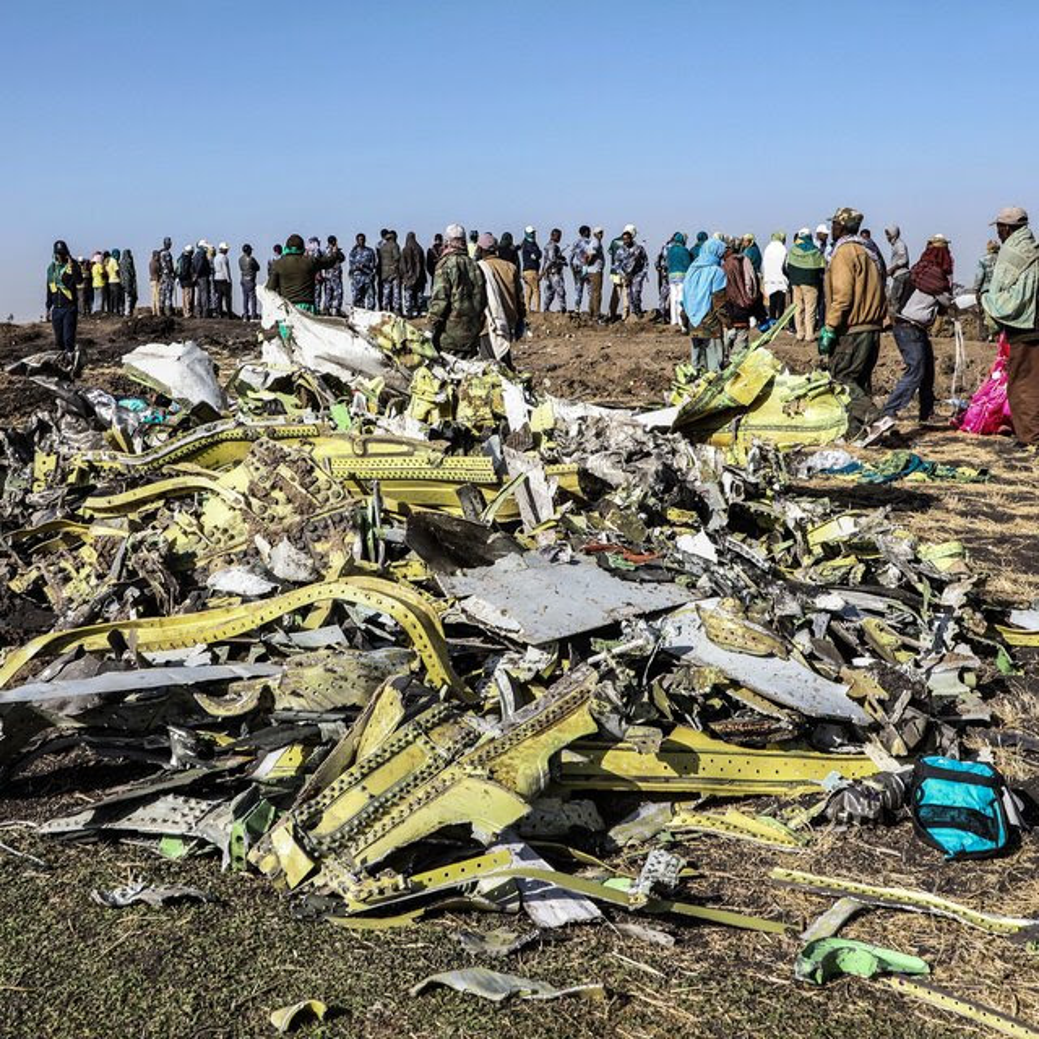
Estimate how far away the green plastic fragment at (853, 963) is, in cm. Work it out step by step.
Edges: (794, 972), (924, 961)
Physical size: about 33.6 cm
Size in pixels = sqrt((924 - 794)^2 + (972 - 961)^2) = 130 px
Focal length: about 1130 px
Depth = focal length * physical size / size in pixels = 1130 * 33.6 / 130 = 292.1 cm
